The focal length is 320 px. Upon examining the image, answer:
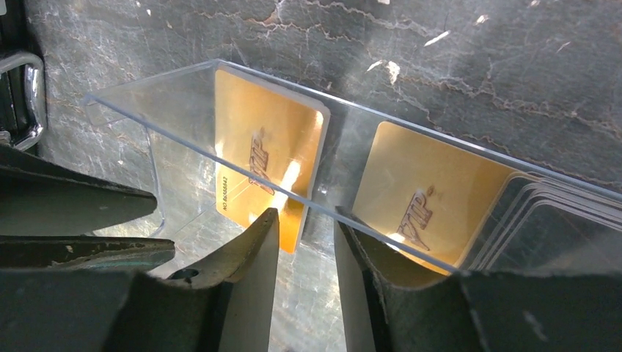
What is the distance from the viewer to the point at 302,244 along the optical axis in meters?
0.186

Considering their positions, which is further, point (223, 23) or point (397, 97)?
point (223, 23)

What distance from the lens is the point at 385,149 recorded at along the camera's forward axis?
0.128m

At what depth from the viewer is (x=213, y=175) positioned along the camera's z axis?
0.195 metres

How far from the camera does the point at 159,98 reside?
17.8 cm

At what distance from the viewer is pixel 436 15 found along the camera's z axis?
9.8 cm

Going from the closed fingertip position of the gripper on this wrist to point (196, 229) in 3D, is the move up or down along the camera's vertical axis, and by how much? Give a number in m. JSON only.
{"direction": "down", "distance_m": 0.023}

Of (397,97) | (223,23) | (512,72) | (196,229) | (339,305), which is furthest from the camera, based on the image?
(196,229)

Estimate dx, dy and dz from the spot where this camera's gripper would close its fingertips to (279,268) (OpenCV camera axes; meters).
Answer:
(-0.018, 0.044, 0.061)

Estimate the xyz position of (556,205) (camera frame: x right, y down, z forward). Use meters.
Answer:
(0.083, 0.010, 0.105)

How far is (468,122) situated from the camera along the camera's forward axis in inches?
4.29

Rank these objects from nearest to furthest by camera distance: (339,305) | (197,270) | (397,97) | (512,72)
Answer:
(197,270), (512,72), (397,97), (339,305)

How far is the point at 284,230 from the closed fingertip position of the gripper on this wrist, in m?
0.026

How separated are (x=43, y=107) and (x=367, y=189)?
0.916 ft

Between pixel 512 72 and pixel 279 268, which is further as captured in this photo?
pixel 279 268

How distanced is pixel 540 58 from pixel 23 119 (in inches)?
13.70

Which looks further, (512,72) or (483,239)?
(483,239)

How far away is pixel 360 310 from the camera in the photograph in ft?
0.259

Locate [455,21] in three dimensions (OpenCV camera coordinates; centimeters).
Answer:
(4.5, -4.8, 9.7)

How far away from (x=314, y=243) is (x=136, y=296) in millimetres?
150

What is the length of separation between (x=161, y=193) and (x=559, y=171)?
23.5cm

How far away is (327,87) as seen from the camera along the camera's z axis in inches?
5.06

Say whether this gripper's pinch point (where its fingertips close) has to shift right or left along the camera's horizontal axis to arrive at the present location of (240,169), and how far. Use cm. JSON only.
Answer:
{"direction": "left", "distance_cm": 3.2}

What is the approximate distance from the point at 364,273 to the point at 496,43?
0.079 m

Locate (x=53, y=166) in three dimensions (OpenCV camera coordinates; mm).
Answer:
(-100, -4, 123)

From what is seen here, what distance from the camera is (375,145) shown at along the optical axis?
0.427 feet

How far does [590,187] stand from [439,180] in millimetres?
45
